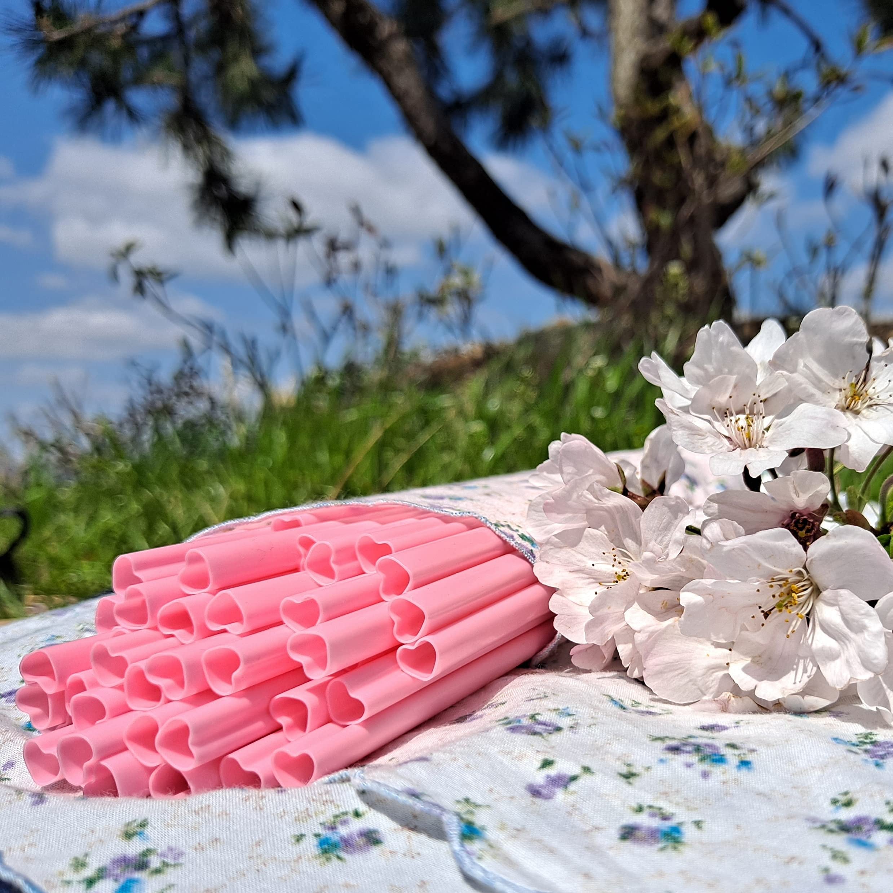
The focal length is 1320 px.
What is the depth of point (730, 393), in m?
0.243
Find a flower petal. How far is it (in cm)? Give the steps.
Position in the image: (756, 555)
Opposite edges: (708, 561), (802, 550)
Apparent size = √((802 - 708)² + (561 - 550)²) = 95 px
Real size ≈ 1.7 cm
Depth = focal length × real size / apparent size = 1320 × 1.7 / 95 = 23.6 cm
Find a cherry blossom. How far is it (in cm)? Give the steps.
Position in the image: (776, 505)
Opposite edges: (704, 511), (825, 502)
Apparent size = √((825 - 704)² + (511 - 502)²) = 121 px
Real size ≈ 2.2 cm
Depth = focal length × real size / apparent size = 1320 × 2.2 / 121 = 24.0 cm
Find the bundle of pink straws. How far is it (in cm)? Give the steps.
Position in the image: (279, 651)
Opposite edges: (34, 723), (530, 575)
Apparent size = √((530 - 34)² + (723 - 575)²) = 518 px
Real size ≈ 10.3 cm
Depth = focal length × real size / apparent size = 1320 × 10.3 / 518 = 26.2 cm
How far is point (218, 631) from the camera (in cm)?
26.6
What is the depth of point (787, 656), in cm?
23.9
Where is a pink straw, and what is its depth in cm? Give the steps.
Position in the image: (399, 714)
Opposite edges: (276, 776), (552, 634)
Apparent size = √((552 - 276)² + (776 - 634)²) = 310 px
Real size ≈ 6.0 cm
Depth = focal length × real size / apparent size = 1320 × 6.0 / 310 = 25.5 cm
